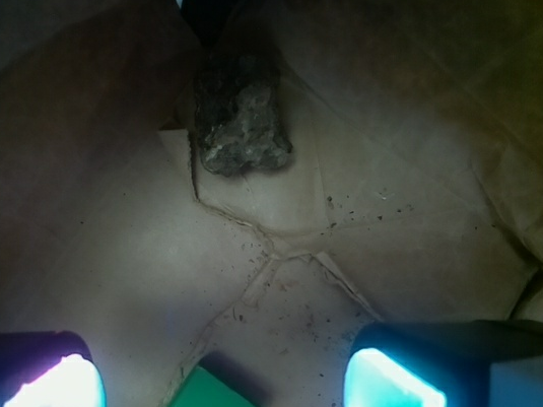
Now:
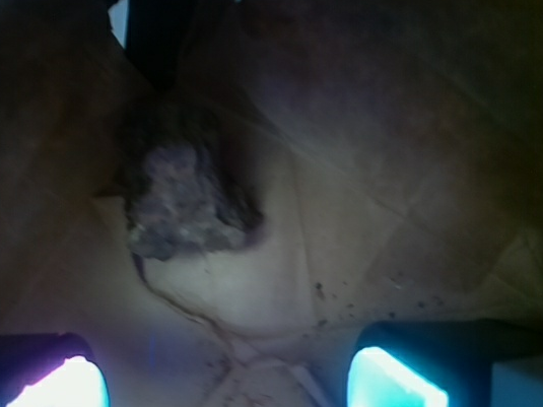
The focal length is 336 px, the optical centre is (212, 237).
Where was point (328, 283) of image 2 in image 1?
[336, 197]
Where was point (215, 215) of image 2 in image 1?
[273, 140]
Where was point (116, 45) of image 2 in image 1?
[173, 4]
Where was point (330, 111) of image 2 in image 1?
[342, 69]
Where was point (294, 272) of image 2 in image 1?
[313, 189]
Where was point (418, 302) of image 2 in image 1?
[397, 209]
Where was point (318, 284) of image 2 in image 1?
[329, 197]
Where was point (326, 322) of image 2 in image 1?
[335, 224]
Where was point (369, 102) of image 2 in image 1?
[371, 64]
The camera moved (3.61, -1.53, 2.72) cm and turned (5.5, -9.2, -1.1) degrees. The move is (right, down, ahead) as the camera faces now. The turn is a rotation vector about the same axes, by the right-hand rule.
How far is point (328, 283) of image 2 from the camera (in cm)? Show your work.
Same point in image 1: (336, 197)
Lens distortion: small
Without the rotation = (336, 197) rotated by (-5.5, 9.2, 1.1) degrees = (401, 231)
Disparity in x = 401 - 328 = 73 px
Pixels from centre = 401 - 212 = 189 px
Depth = (focal length * move right - pixels from centre * move ahead) / disparity = (336 * 3.61 - 189 * 2.72) / 73 = (1212.96 - 514.08) / 73 = 698.88 / 73 = 9.6 cm
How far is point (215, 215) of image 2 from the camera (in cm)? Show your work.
Same point in image 1: (273, 140)
Lens distortion: small
Without the rotation = (273, 140) rotated by (-5.5, 9.2, 1.1) degrees = (330, 172)
Disparity in x = 330 - 215 = 115 px
Pixels from centre = 330 - 212 = 118 px
Depth = (focal length * move right - pixels from centre * move ahead) / disparity = (336 * 3.61 - 118 * 2.72) / 115 = (1212.96 - 320.96) / 115 = 892 / 115 = 7.8 cm
